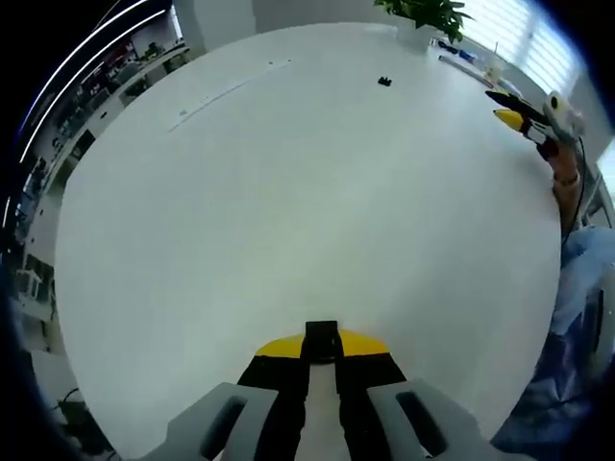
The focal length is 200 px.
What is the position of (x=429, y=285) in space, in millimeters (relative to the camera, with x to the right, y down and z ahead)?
(81, 33, 130)

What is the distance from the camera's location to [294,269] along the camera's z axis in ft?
0.452

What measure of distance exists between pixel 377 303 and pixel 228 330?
103mm

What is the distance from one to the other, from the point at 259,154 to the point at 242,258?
104 millimetres

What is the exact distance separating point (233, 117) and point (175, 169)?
0.098 m

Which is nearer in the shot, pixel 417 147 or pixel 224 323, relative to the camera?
pixel 224 323

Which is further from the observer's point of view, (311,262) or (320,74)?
(320,74)

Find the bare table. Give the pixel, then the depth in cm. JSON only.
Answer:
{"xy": [288, 239], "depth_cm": 14.6}

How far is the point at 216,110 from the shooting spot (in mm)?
222

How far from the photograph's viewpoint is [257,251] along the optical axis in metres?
0.143

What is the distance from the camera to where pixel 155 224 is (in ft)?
0.510

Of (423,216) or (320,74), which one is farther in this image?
(320,74)

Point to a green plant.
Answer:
(429, 14)

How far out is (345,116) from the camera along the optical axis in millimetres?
201

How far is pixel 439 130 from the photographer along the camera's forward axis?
0.648 feet

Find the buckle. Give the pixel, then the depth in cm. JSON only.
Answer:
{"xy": [384, 81], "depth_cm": 24.5}

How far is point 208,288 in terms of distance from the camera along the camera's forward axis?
13.3 centimetres

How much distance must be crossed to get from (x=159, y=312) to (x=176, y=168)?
6.14 inches

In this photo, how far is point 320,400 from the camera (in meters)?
0.104

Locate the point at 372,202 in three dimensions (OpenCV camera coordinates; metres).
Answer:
(0.044, -0.030, 0.156)
